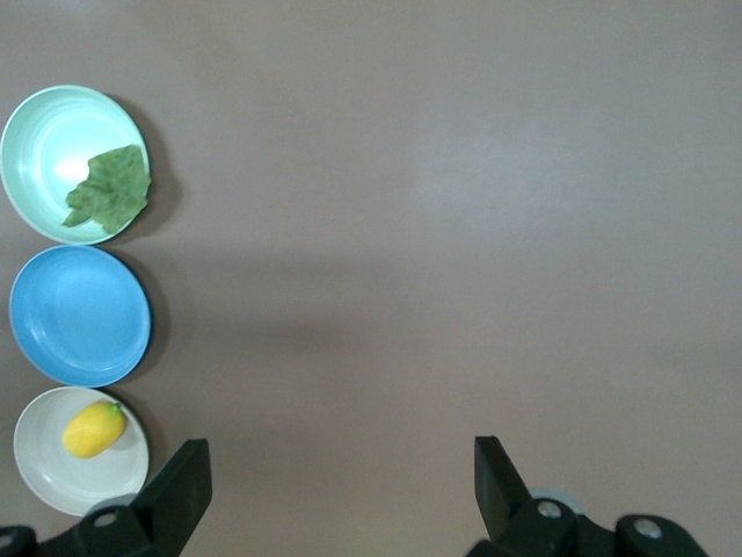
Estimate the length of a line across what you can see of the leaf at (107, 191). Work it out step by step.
True size ≈ 10.3 cm
Edge pixels: (102, 227), (115, 150)
Apparent size = sqrt((115 - 102)^2 + (227 - 150)^2) = 78 px
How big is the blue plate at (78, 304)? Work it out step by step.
True size ≈ 19.4 cm
Edge pixels: (79, 246), (79, 385)
Apparent size = 385 - 246 = 139 px
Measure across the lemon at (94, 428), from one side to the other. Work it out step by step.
True size ≈ 5.9 cm
Edge pixels: (79, 413), (110, 444)
Apparent size = sqrt((110 - 79)^2 + (444 - 413)^2) = 44 px
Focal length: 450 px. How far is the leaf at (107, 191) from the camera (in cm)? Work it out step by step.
Depth = focal length * true size / apparent size = 450 * 10.3 / 78 = 59.4 cm
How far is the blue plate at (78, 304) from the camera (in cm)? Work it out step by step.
Depth = focal length * true size / apparent size = 450 * 19.4 / 139 = 62.8 cm
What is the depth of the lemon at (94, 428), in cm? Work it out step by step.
Depth = focal length * true size / apparent size = 450 * 5.9 / 44 = 60.3 cm
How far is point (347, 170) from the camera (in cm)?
57.0
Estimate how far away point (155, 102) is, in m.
0.578
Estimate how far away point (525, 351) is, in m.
0.584
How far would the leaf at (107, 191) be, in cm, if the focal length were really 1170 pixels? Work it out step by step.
Depth = focal length * true size / apparent size = 1170 * 10.3 / 78 = 154.5 cm
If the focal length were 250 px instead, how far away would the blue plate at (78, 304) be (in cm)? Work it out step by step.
Depth = focal length * true size / apparent size = 250 * 19.4 / 139 = 34.9 cm
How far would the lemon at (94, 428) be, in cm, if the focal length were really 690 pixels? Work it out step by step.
Depth = focal length * true size / apparent size = 690 * 5.9 / 44 = 92.5 cm
